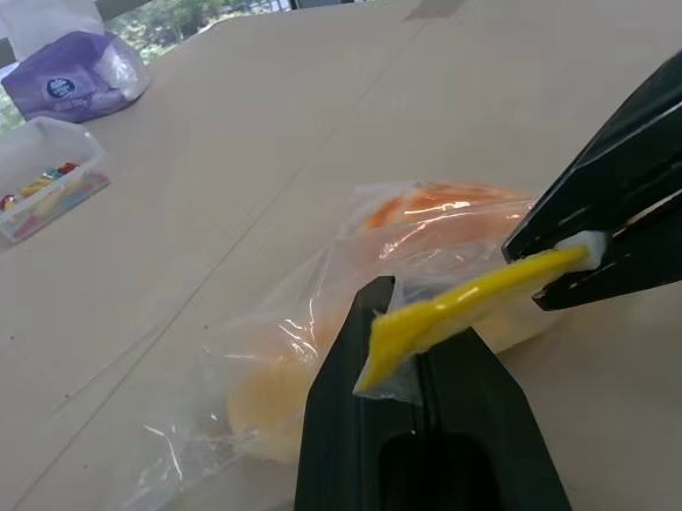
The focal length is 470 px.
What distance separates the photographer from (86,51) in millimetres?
477

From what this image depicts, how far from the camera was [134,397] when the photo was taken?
196 mm

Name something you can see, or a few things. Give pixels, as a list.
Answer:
- crinkly clear plastic bag (397, 381)
- paler plain ball (264, 409)
- grid-topped orange-yellow bun (447, 210)

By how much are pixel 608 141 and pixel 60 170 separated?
0.42 m

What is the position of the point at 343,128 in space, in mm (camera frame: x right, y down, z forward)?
(2, -90, 329)

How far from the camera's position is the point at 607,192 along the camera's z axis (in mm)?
74

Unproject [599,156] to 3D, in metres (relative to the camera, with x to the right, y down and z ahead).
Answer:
(0.042, -0.016, 0.074)

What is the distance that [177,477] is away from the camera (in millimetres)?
158

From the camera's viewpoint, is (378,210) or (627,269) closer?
(627,269)

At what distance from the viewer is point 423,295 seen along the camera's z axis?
0.07 m

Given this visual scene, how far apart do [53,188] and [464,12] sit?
1.353ft

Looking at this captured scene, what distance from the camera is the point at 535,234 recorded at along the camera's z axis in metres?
0.09

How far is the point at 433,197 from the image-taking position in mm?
172

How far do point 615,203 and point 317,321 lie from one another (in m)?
0.09

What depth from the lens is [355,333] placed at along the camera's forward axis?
7.3 cm

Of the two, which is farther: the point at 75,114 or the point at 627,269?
the point at 75,114

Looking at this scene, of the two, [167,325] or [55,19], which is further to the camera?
[55,19]

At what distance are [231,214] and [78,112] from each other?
1.049 feet
